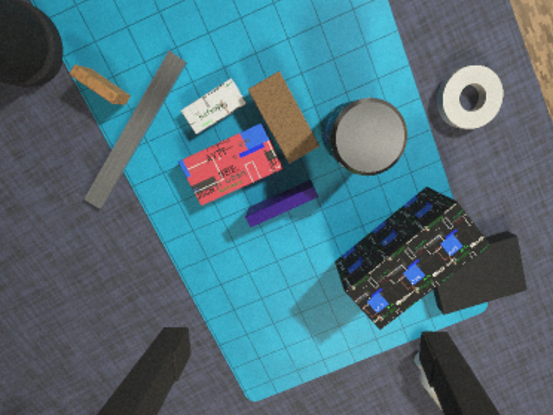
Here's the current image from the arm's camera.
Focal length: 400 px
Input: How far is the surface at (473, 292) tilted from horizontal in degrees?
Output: about 0 degrees
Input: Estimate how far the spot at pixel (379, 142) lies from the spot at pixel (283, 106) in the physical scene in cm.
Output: about 12.3 cm
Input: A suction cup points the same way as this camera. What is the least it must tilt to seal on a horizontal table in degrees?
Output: about 13 degrees
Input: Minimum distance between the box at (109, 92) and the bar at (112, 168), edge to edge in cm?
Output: about 1.3 cm
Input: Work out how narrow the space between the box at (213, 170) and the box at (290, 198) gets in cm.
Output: about 3.0 cm
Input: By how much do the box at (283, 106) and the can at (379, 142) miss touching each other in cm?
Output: about 0.7 cm
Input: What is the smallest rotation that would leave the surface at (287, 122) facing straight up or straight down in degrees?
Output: about 0 degrees
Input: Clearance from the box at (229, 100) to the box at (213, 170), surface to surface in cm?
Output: about 2.0 cm
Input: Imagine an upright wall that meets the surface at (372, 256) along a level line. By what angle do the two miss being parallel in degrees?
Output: about 0 degrees
